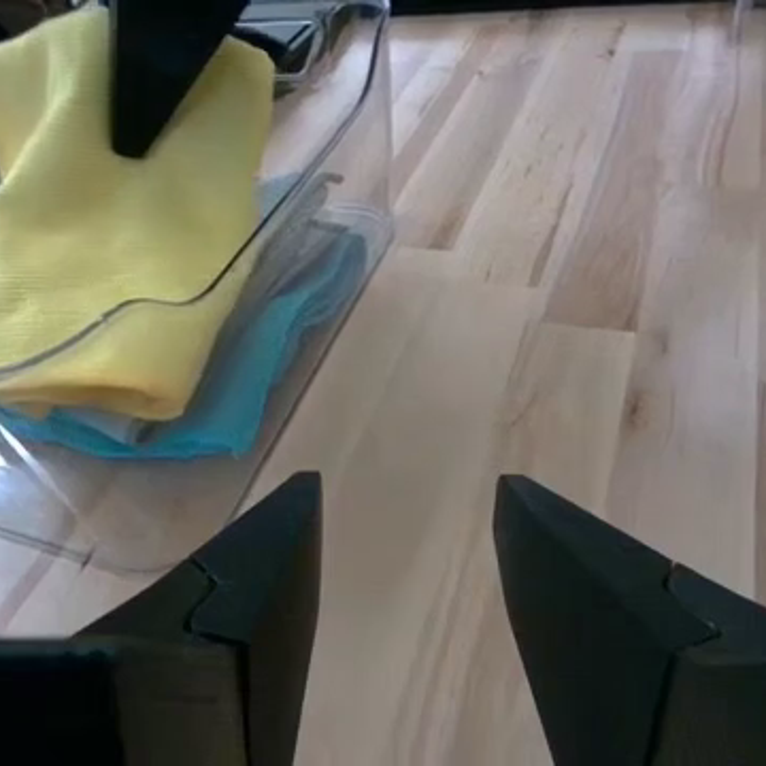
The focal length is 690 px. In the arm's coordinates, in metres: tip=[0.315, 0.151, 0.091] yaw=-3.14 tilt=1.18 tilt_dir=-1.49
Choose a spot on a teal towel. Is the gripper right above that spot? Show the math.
Teal towel: at (252, 388)
Where the gripper would land: (471, 750)
Offset right in the picture ≈ -0.066 m
Offset up in the picture ≈ 0.124 m
Picture right, in the arm's axes = (cos(yaw), sin(yaw)) = (cos(-3.14), sin(-3.14)) = (-1.000, -0.002)
Picture up, in the arm's axes = (-sin(yaw), cos(yaw)) = (0.002, -1.000)
Move = offset right * picture right + offset up * picture up = -0.066 * (-1.000, -0.002) + 0.124 * (0.002, -1.000) = (0.066, -0.124) m
New position = tip + move = (0.315, 0.151) + (0.066, -0.124) = (0.381, 0.027) m
Length of the move = sqrt(0.066^2 + (-0.124)^2) = 0.140 m
Lined up (within 0.02 m)? 0.140 >= 0.02, so no
